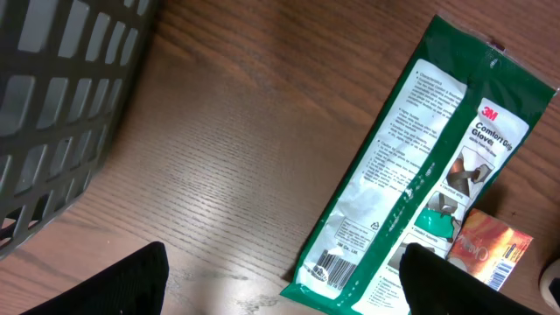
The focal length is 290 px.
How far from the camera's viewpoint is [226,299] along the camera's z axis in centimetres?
29.7

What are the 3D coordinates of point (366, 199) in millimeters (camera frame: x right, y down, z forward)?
(79, 40, 269)

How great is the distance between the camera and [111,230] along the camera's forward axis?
0.276 meters

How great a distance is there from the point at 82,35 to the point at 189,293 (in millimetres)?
254

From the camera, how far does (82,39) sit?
0.454 feet

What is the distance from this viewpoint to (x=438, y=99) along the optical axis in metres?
0.251

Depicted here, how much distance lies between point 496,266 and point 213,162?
264mm

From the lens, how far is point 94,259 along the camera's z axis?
0.925 ft

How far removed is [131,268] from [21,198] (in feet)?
0.376

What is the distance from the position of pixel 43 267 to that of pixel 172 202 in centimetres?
15.0

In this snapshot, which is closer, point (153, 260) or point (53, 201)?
point (153, 260)

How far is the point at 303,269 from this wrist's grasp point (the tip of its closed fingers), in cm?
20.1

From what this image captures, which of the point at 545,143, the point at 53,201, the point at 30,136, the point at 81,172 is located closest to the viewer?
the point at 30,136

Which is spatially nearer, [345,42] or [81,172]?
[81,172]

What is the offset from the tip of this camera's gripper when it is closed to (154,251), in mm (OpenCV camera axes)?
(-40, -4, -5)

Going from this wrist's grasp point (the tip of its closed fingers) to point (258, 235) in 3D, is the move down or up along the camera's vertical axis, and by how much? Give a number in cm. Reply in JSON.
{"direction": "down", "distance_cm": 4.4}

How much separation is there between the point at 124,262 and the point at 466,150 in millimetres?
280

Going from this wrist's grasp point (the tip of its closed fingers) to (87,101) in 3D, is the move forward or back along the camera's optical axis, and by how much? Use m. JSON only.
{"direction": "forward", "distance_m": 0.071}

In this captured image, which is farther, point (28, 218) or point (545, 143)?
point (545, 143)

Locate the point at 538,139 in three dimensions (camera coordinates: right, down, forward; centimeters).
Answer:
(25.0, -1.8, 27.4)

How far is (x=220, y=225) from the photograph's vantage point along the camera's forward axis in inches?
11.01

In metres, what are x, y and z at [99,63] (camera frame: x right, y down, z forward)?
(-0.105, -0.054, 0.162)

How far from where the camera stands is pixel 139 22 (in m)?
0.193

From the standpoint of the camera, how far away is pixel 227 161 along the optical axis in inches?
10.51

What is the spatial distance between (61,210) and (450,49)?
338mm

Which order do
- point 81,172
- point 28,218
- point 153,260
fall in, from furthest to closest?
point 81,172 → point 28,218 → point 153,260

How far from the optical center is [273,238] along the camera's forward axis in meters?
0.284
